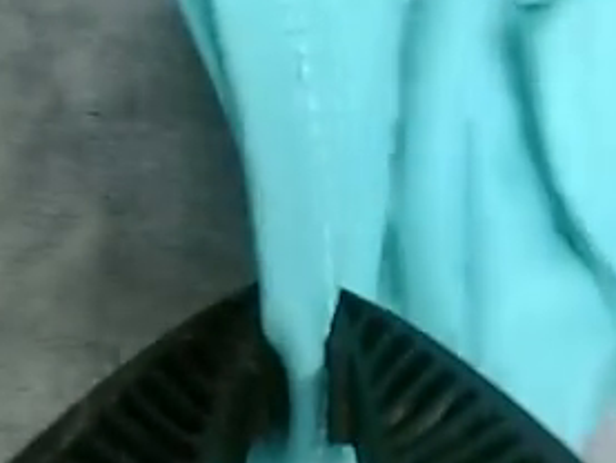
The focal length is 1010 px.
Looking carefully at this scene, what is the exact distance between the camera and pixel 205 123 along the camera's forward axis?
7.04 inches

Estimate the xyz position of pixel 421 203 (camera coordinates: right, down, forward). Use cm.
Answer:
(1.9, -0.5, 16.8)

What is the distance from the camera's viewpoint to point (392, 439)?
4.18 inches

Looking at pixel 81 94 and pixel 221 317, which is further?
pixel 81 94

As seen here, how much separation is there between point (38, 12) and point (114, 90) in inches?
0.70

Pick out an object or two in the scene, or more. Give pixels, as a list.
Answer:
- teal shirt (565, 58)

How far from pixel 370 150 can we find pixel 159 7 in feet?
0.14

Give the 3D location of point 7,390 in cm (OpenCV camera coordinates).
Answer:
(-5.3, 2.8, 18.7)

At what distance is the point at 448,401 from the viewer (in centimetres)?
11.0

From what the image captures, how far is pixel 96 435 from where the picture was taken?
0.342 feet

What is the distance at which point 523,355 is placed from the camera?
18.9cm

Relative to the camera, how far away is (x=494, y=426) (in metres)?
0.10

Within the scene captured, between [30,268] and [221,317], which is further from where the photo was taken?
[30,268]

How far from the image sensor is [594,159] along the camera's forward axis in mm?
182

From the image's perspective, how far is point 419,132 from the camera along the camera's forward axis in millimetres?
165

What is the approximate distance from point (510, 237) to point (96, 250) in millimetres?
74

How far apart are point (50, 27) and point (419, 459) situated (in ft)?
0.31
